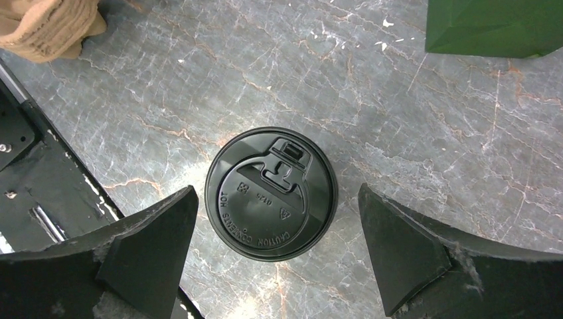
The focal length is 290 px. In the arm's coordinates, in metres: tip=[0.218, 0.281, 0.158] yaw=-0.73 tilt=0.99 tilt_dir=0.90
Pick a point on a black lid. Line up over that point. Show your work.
Black lid: at (270, 183)
Spot straight below the gripper: (281, 192)
Offset right in the picture ≈ -0.007 m
Offset up in the picture ≈ 0.006 m
Picture right, in the arm's axes = (cos(yaw), sin(yaw)) = (cos(-0.73), sin(-0.73)) = (0.745, -0.667)
Picture up, in the arm's axes = (-sin(yaw), cos(yaw)) = (0.667, 0.745)
Move = offset right × picture right + offset up × picture up = -0.007 × (0.745, -0.667) + 0.006 × (0.667, 0.745) = (-0.001, 0.009) m
Goal = tip + move = (0.218, 0.281) + (-0.001, 0.009) = (0.217, 0.290) m
Length of the move = √((-0.001)² + 0.009²) = 0.009 m
Lined up before the move (within 0.02 m)? 0.009 < 0.02, so yes
